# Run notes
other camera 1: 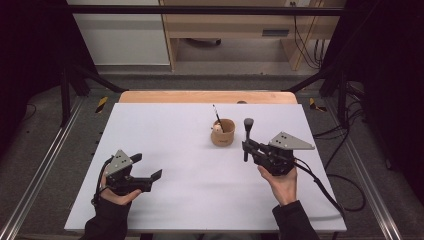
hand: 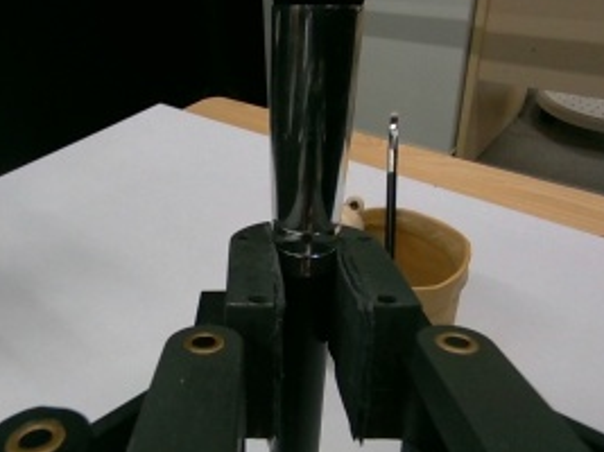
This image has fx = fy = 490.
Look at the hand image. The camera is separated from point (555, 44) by 1.3 m.
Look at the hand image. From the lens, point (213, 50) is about 1.6 m away.
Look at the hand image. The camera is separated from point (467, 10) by 1.4 m.
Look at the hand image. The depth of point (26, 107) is 1.1 m.
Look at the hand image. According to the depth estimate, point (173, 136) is 0.6 m from the camera.
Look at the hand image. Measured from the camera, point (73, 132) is 1.3 m away.
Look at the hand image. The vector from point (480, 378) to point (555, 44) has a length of 1.5 m.
